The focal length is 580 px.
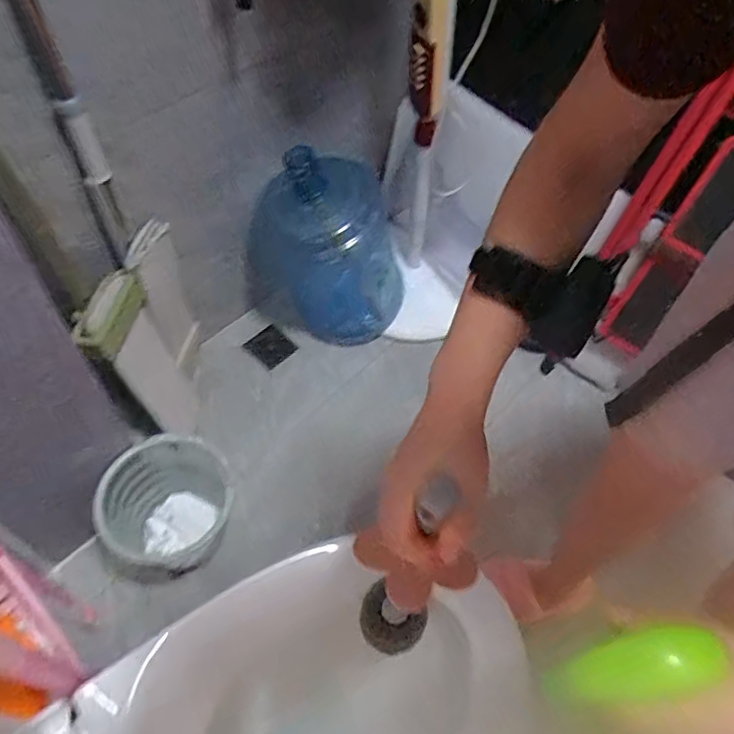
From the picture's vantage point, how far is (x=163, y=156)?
99.9cm

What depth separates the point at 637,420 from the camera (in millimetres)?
629

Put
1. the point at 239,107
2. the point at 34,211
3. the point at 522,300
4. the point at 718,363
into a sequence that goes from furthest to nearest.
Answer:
1. the point at 239,107
2. the point at 34,211
3. the point at 718,363
4. the point at 522,300

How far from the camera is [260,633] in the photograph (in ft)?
2.253

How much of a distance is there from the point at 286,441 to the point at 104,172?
63.7 centimetres

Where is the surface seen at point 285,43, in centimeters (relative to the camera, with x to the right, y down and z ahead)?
(-13.8, -54.6, 98.6)

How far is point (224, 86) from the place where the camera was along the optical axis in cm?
101.8

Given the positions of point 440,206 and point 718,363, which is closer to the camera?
point 718,363

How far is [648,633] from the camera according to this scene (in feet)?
1.072

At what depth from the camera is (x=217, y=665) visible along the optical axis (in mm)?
666

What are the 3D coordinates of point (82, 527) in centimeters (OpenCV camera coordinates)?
(-54.1, 30.5, 111.0)

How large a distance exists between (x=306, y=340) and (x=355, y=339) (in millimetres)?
122

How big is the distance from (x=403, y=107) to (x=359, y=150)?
15.7 cm

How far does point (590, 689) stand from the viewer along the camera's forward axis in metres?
0.316

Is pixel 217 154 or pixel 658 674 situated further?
pixel 217 154

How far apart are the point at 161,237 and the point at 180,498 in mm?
502

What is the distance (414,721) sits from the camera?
774 mm

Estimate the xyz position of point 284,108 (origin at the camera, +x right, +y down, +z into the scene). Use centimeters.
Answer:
(-15.7, -49.2, 111.2)

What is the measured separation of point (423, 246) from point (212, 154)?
526 millimetres

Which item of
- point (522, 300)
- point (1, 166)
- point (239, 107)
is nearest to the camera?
point (522, 300)

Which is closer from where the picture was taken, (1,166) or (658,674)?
(658,674)

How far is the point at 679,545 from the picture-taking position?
3.510 feet

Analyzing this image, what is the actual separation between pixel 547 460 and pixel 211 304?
82.7 cm
